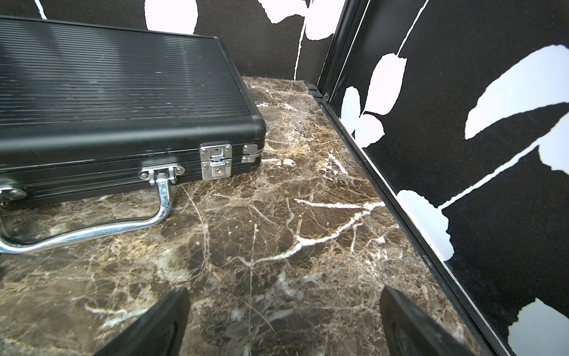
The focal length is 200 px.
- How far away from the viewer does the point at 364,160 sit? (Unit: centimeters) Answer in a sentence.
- Its depth is about 31.1 centimetres.
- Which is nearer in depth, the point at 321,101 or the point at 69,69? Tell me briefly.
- The point at 69,69, I think.
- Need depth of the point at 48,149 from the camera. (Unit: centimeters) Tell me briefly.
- 13.0 centimetres, roughly.
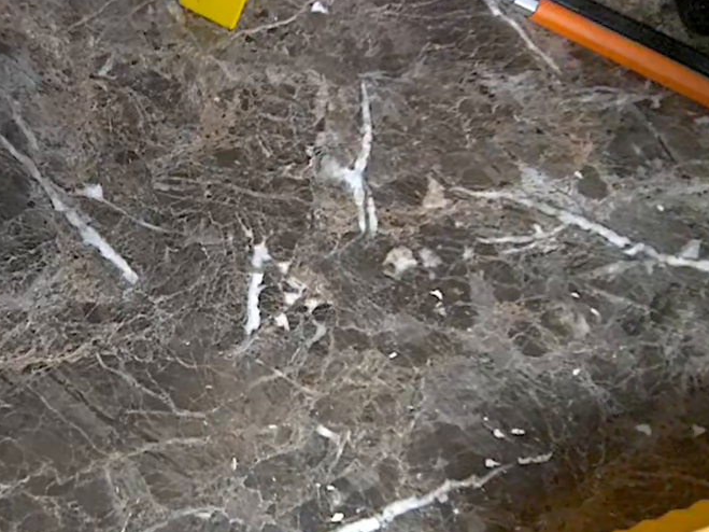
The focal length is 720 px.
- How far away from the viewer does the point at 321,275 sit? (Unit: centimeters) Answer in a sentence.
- Its depth is about 33.4 centimetres.
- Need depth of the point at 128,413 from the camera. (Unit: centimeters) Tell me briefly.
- 28.8 centimetres, roughly.
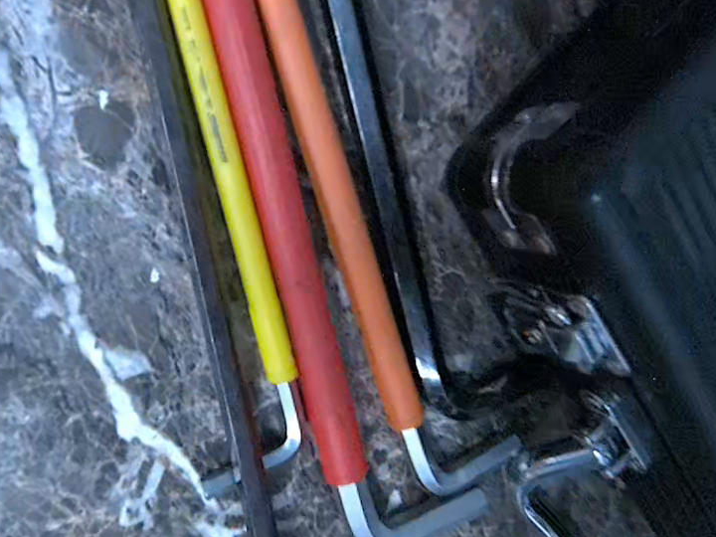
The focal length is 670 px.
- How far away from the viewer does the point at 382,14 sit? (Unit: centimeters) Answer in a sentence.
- Its depth is about 20.7 centimetres.
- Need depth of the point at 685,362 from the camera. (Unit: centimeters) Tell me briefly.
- 18.9 centimetres, roughly.
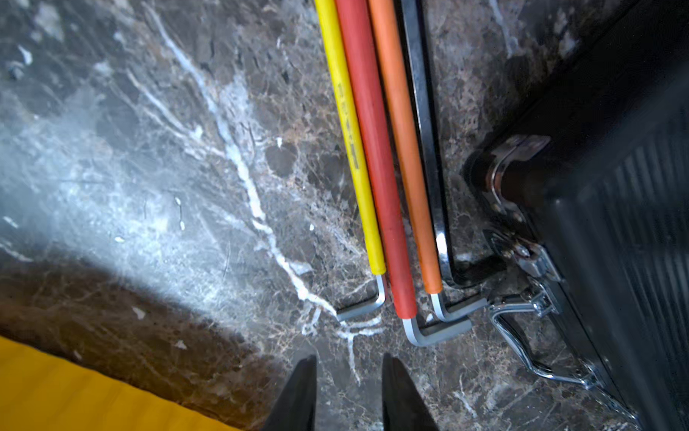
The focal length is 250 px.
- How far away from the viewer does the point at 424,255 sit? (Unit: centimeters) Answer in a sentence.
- Its depth is about 15.7 centimetres.
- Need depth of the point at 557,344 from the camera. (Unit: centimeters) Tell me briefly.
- 22.5 centimetres, roughly.
